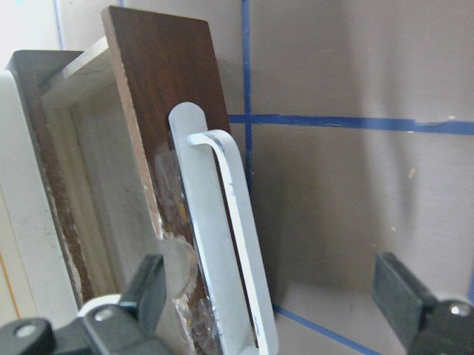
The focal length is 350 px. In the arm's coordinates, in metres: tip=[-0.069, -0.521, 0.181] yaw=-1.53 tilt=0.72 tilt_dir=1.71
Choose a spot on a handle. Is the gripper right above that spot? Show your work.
Handle: pixel (193, 138)
Where the gripper would land: (406, 176)
Gap right in the picture ≈ -0.078 m
Gap up in the picture ≈ 0.046 m
Picture right, in the arm's axes = (cos(yaw), sin(yaw)) = (cos(-1.53), sin(-1.53)) = (0.041, -0.999)
Picture up, in the arm's axes = (-sin(yaw), cos(yaw)) = (0.999, 0.041)
Move = gap right · picture right + gap up · picture up = -0.078 · (0.041, -0.999) + 0.046 · (0.999, 0.041) = (0.043, 0.080) m
Goal = tip + move = (-0.069, -0.521) + (0.043, 0.080) = (-0.026, -0.441) m
Distance to move = √(0.043² + 0.080²) = 0.091 m
Lined up (within 0.02 m)? 0.091 ≥ 0.02, so no
